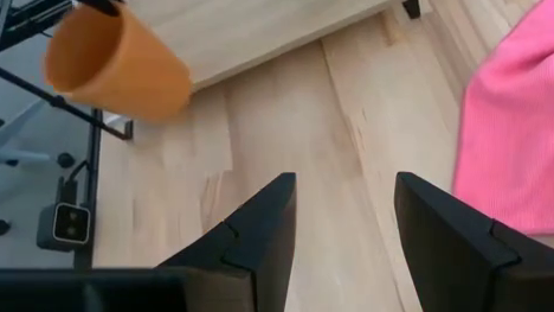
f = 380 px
Would turning the camera right swing it away from or toward the orange mug? Answer: away from
For someone behind the camera facing the same way, is the orange mug on their left-hand side? Answer: yes
